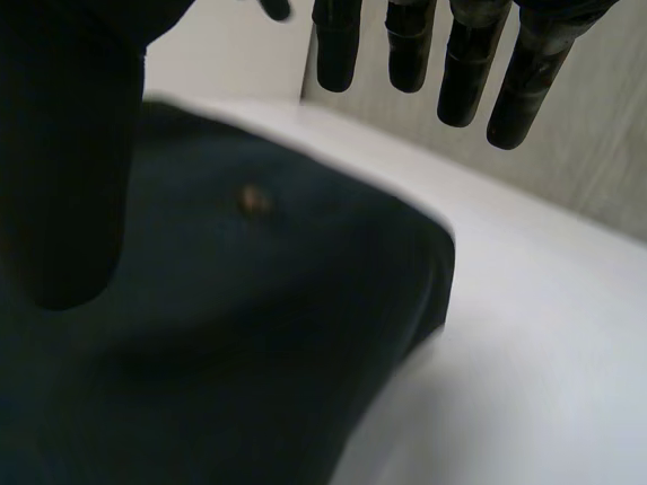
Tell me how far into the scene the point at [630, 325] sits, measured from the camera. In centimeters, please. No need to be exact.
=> ~38 cm
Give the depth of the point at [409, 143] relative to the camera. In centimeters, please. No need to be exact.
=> ~77 cm
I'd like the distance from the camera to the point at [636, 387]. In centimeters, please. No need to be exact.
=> ~31 cm
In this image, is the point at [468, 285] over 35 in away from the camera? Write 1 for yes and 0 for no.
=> 0
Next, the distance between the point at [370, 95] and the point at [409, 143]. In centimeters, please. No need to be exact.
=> ~12 cm
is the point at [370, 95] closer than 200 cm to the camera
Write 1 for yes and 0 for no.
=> 1
